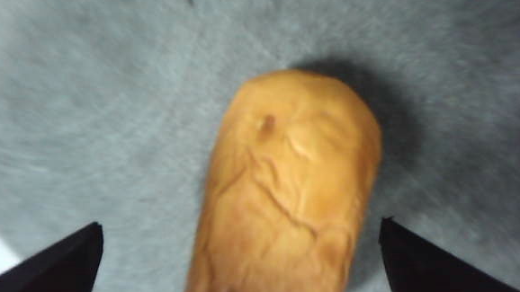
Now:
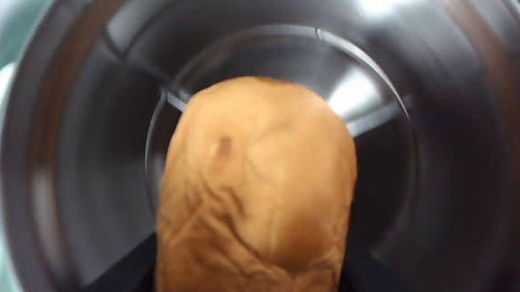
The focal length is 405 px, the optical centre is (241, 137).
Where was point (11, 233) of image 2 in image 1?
out of view
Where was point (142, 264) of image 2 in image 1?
on the gripper
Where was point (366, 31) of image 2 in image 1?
out of view
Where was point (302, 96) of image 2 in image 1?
moved
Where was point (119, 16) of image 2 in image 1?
out of view
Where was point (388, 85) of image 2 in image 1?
out of view
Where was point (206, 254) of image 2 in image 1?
moved
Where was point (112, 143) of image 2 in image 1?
out of view
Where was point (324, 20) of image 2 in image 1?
out of view
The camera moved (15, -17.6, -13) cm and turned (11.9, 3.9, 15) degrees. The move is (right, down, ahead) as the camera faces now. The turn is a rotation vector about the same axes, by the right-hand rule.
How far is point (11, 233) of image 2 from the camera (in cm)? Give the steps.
Match in image 1: out of view, so can't triangulate
Estimated depth ≈ 13.6 cm
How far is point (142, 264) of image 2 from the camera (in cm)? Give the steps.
Match in image 1: it moves with the camera, so can't triangulate
Estimated depth ≈ 9.3 cm
